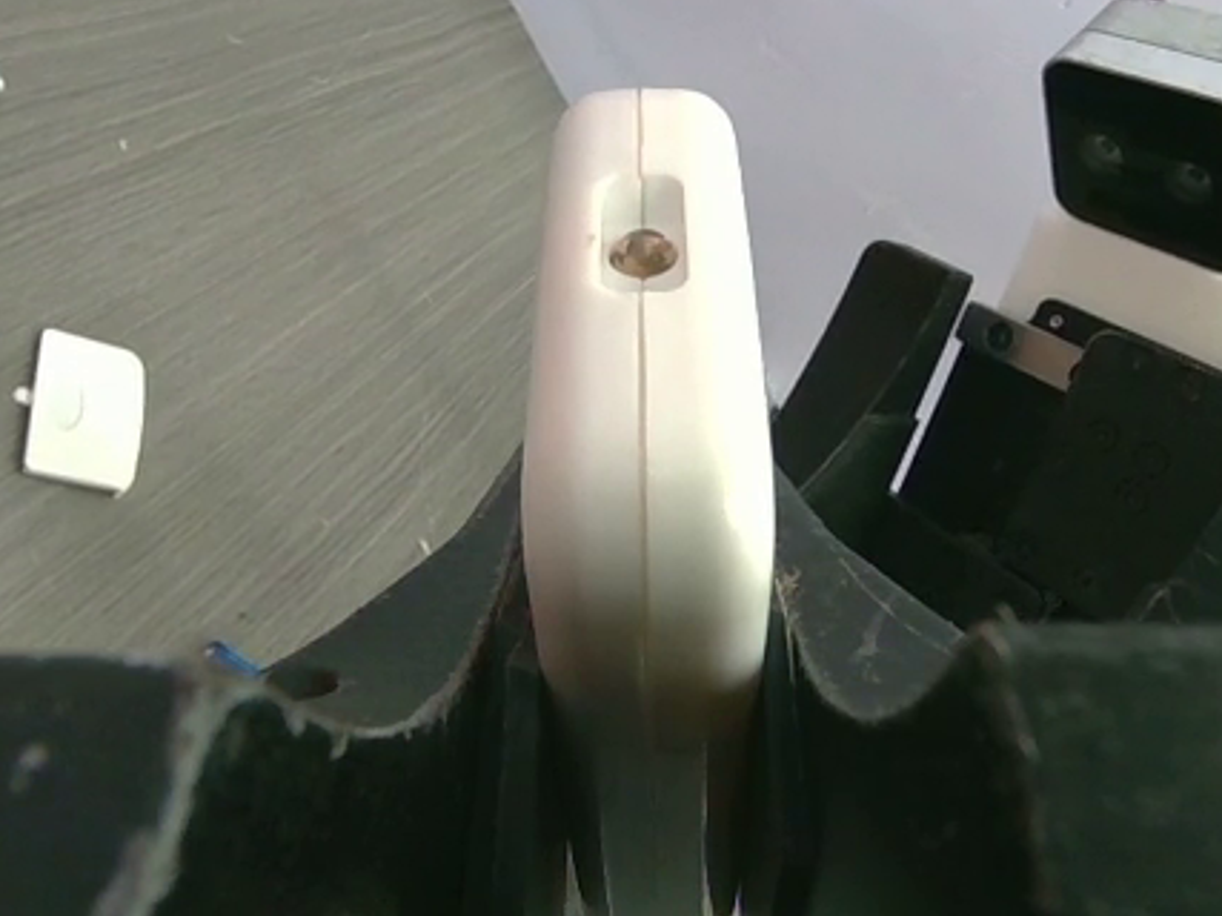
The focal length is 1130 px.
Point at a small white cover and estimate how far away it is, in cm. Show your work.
Pixel: (87, 407)
Edge pixels: (27, 399), (142, 423)
Apparent size = sqrt((142 - 27)^2 + (423 - 399)^2) = 117 px
Physical size: about 3.5 cm
Depth = focal length * physical size / apparent size = 1130 * 3.5 / 117 = 33.8 cm
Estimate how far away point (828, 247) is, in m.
0.796
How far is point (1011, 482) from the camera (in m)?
0.227
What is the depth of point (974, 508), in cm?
23.1
